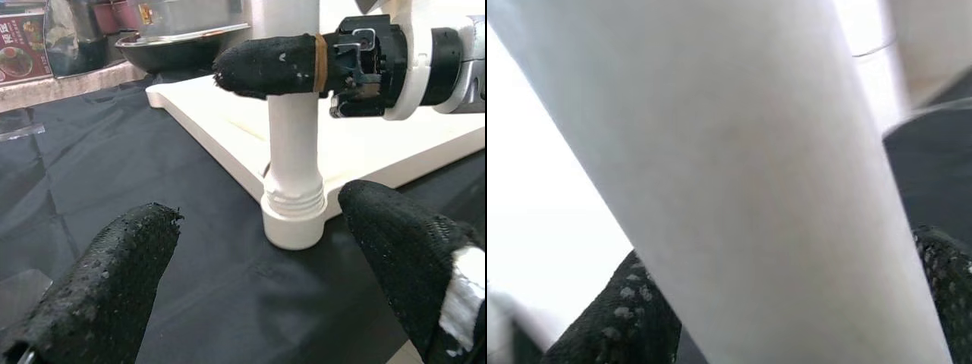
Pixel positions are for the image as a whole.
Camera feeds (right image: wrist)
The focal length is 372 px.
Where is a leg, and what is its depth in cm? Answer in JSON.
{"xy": [745, 182], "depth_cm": 5.1}
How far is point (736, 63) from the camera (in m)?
0.048
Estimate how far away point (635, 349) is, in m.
0.062
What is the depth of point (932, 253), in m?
0.077
